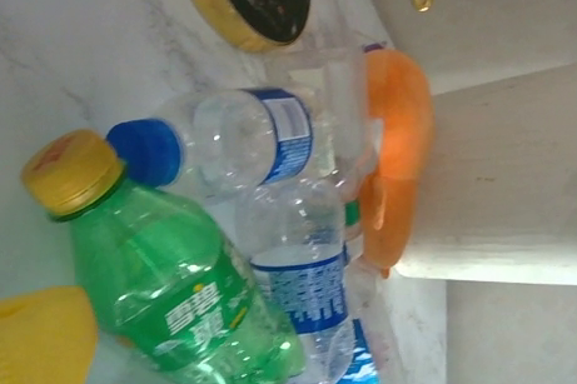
Asked which side of the yellow cap @ [73, 171] the green bottle @ [167, 283] is on, which answer would be the truth, left or right?
right
Hit the green bottle @ [167, 283] sideways toward the nearest side edge of the frame. Which way is that, left or right?
left
